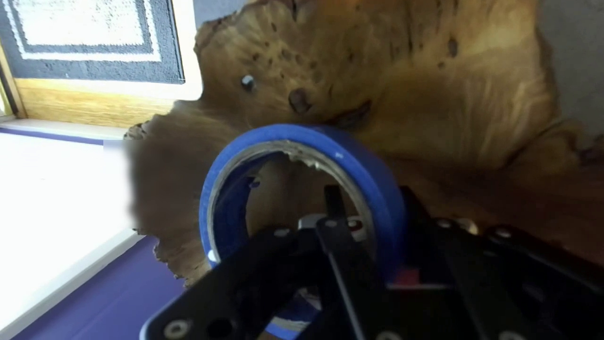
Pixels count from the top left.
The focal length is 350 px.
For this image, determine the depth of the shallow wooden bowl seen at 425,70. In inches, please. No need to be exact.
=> 5
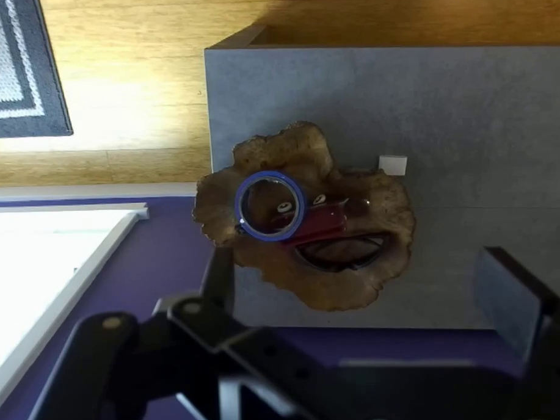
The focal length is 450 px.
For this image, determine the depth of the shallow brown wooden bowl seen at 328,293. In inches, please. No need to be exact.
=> 26
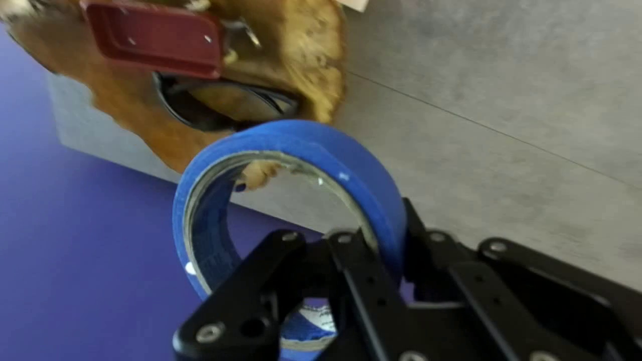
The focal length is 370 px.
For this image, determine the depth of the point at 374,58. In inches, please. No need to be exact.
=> 13
